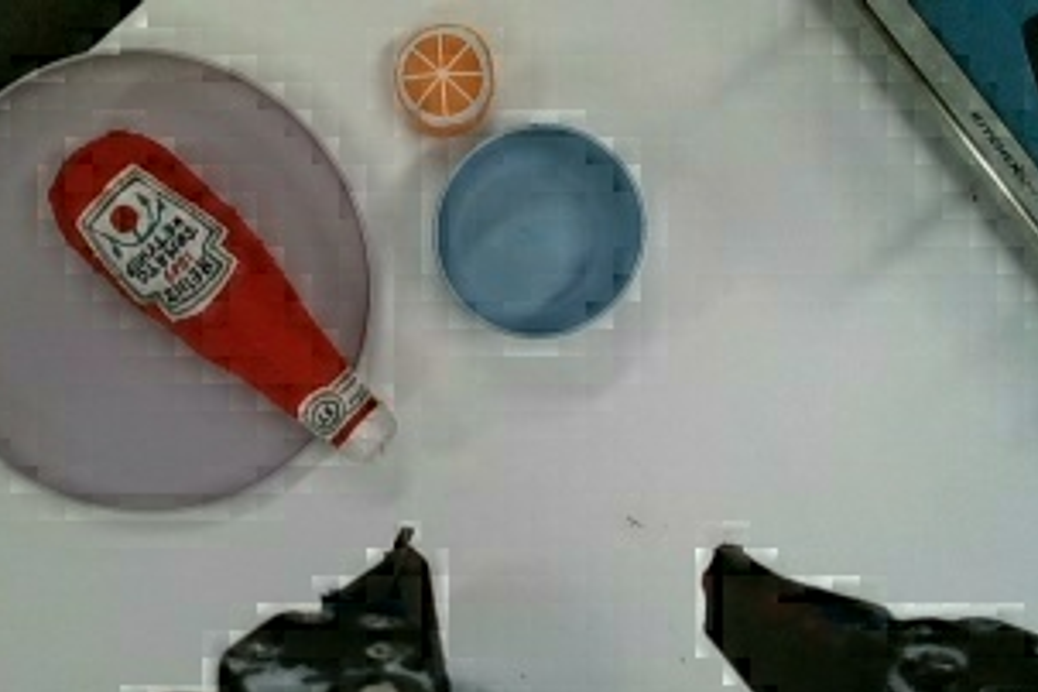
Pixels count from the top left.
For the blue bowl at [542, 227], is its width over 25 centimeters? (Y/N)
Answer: N.
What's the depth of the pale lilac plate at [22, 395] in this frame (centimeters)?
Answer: 58.4
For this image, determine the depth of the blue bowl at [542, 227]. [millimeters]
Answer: 578
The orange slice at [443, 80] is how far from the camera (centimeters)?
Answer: 56.8
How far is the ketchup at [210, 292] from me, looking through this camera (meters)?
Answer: 0.531
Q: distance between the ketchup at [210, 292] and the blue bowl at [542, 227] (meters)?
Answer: 0.185
